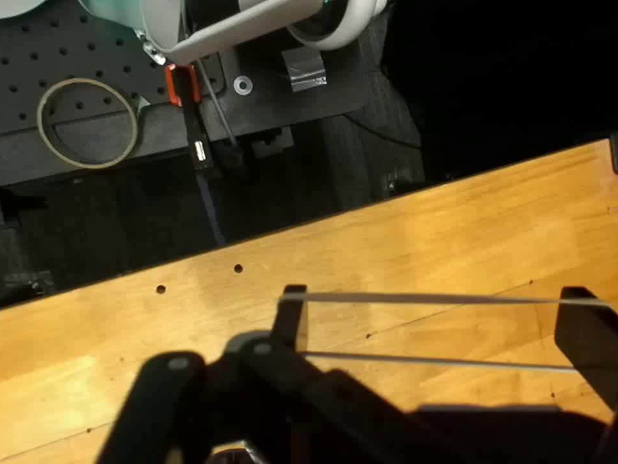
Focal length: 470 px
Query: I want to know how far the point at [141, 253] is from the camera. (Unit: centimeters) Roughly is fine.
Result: 133
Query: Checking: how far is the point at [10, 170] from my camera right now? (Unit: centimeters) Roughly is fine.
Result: 50
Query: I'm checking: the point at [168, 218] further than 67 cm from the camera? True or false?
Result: True
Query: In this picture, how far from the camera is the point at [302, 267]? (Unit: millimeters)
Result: 513
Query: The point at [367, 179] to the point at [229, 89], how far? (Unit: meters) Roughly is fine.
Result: 0.92
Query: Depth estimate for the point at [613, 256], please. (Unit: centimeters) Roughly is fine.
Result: 56
